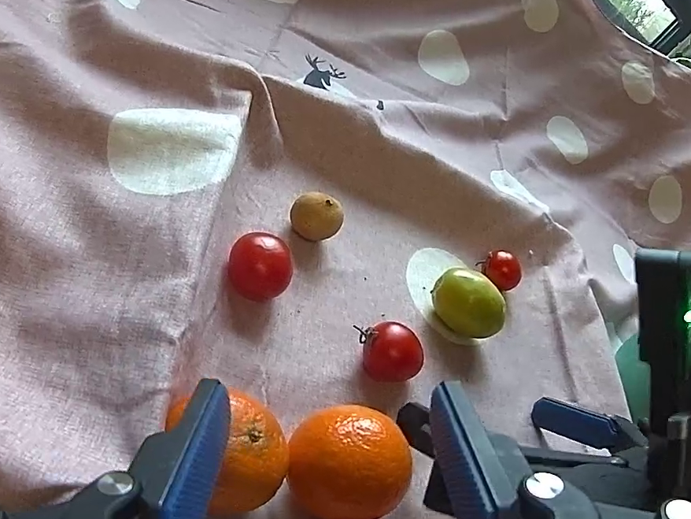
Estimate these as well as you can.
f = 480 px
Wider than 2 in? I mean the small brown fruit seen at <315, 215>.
No.

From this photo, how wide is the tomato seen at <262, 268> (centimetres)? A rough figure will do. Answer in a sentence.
The breadth of the tomato seen at <262, 268> is about 3 cm.

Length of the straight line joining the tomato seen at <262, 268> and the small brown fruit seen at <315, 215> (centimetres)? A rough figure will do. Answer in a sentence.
Between the tomato seen at <262, 268> and the small brown fruit seen at <315, 215>, the distance is 5 cm.

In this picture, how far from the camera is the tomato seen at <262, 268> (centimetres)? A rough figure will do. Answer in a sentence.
The estimated depth of the tomato seen at <262, 268> from the camera is 20 cm.

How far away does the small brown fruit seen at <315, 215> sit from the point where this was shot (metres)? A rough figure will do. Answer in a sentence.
Relative to the camera, the small brown fruit seen at <315, 215> sits at a depth of 0.24 m.

